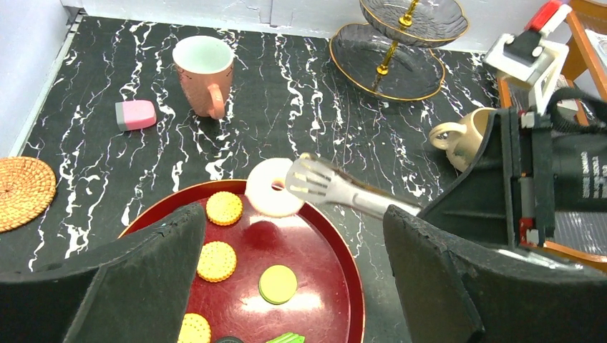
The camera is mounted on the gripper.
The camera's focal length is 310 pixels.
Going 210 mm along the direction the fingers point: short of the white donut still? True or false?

false

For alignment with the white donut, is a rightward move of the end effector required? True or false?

false

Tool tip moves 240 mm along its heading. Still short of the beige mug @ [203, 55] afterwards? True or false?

true

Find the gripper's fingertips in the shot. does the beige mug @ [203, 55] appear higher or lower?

In the shot, the beige mug @ [203, 55] appears higher than the gripper's fingertips.

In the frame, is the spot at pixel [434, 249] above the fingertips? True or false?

False.

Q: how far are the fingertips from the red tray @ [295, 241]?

About 270 mm from the red tray.

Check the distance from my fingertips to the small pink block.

405 mm in a straight line.

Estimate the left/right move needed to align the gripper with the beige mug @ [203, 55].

Something like 133 mm left.

